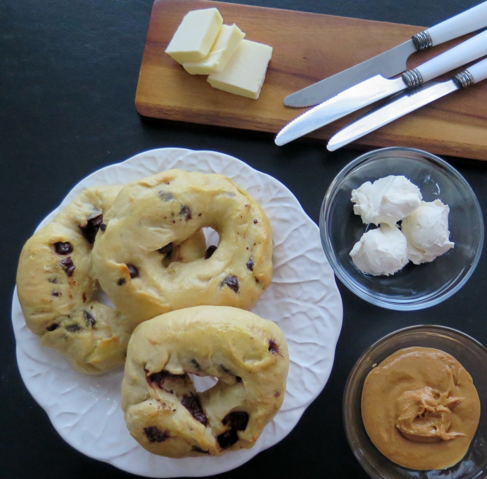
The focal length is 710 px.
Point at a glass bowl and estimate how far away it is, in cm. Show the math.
Location: (411, 275)
Edges: (341, 170), (461, 285)
Apparent size = √((461 - 341)² + (285 - 170)²) = 166 px
True size ≈ 11.2 cm
Depth = focal length · true size / apparent size = 710 · 11.2 / 166 = 47.9 cm
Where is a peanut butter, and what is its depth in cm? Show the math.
Location: (420, 408)
Edges: (394, 353), (448, 466)
Apparent size = √((448 - 394)² + (466 - 353)²) = 125 px
True size ≈ 8.0 cm
Depth = focal length · true size / apparent size = 710 · 8.0 / 125 = 45.4 cm
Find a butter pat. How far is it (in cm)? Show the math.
Location: (244, 70)
Edges: (224, 91), (267, 45)
Apparent size = √((267 - 224)² + (91 - 45)²) = 63 px
True size ≈ 4.3 cm
Depth = focal length · true size / apparent size = 710 · 4.3 / 63 = 48.5 cm
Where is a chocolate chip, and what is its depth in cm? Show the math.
Location: (195, 408)
Edges: (185, 396), (206, 424)
Apparent size = √((206 - 185)² + (424 - 396)²) = 35 px
True size ≈ 2.0 cm
Depth = focal length · true size / apparent size = 710 · 2.0 / 35 = 40.6 cm
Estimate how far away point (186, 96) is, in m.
0.495
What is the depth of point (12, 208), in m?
0.510
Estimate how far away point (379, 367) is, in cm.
46.2
